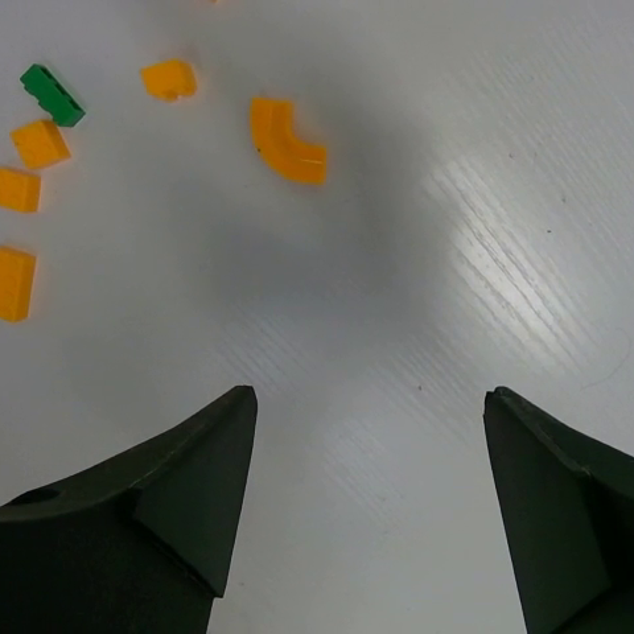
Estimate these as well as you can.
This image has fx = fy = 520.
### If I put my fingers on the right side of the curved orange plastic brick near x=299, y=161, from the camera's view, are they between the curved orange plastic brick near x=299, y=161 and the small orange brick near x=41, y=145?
No

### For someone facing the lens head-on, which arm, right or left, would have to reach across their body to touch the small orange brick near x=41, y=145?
Left

